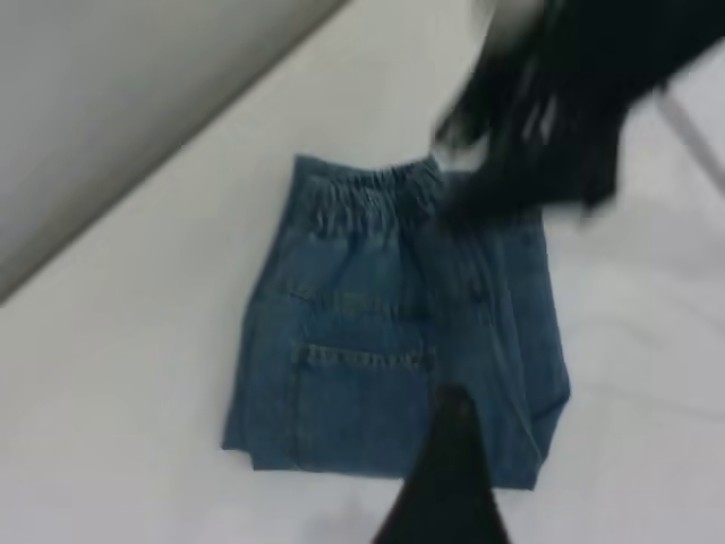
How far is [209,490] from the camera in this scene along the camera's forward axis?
553 mm

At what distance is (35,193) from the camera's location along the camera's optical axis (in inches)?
24.78

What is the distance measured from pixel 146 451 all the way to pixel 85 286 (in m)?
0.155

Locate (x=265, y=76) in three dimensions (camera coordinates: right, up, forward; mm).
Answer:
(-102, 199, 680)

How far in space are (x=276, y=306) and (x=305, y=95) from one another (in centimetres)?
22.7

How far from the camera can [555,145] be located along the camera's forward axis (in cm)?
30.4

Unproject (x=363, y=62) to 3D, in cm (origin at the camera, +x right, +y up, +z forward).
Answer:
(-0.7, 21.5, 68.8)

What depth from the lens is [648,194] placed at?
0.647m

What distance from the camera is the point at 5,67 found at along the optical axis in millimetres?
514

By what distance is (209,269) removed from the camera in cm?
61.3

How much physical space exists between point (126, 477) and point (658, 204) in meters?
0.519

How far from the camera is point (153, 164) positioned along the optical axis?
26.23 inches

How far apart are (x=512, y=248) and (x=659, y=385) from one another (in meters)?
0.170

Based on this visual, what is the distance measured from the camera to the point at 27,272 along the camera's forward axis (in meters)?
0.624

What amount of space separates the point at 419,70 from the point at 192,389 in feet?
1.223

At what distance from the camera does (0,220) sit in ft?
2.032

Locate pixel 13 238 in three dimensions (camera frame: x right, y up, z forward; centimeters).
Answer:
(-32.2, 3.8, 63.2)

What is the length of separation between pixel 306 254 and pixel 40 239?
9.95 inches
